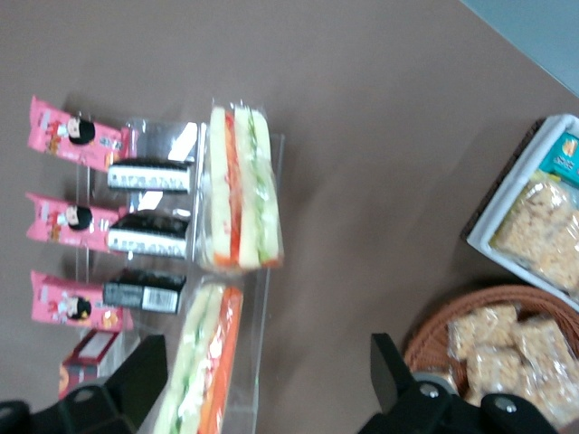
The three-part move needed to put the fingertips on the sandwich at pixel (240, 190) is three centimetres to the left, six centimetres up and ten centimetres forward.
